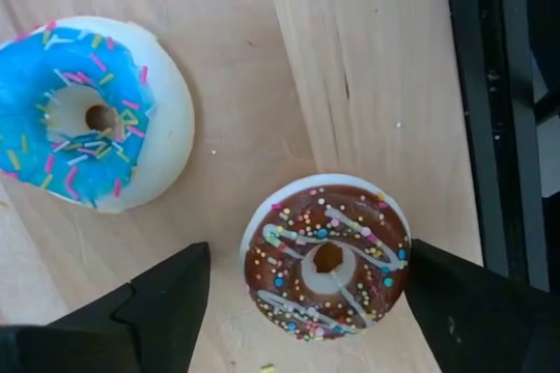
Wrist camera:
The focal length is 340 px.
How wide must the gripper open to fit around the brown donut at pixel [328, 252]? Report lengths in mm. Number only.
43
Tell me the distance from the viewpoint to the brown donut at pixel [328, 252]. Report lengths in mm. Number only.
93
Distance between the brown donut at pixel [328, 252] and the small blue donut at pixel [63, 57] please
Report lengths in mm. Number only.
81
